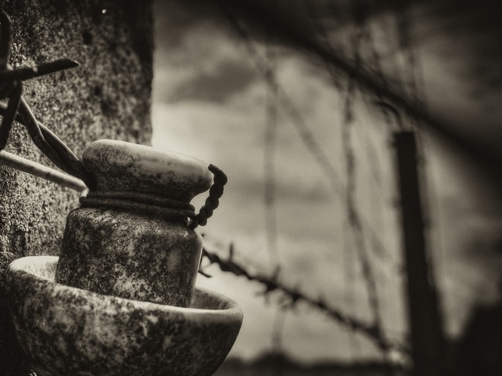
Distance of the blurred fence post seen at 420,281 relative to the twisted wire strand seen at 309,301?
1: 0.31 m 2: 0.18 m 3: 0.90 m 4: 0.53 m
3
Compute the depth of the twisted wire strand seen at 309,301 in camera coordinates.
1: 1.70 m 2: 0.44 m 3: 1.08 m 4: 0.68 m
1
